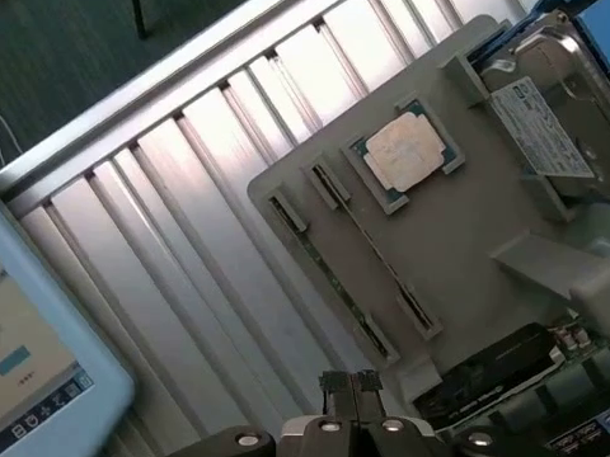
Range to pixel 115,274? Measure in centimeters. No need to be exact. 38 cm
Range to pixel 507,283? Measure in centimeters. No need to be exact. 35 cm
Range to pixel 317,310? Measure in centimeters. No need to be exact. 37 cm
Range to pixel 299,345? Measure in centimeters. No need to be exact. 37 cm
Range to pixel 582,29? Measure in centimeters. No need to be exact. 19 cm
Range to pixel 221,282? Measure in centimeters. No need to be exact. 37 cm
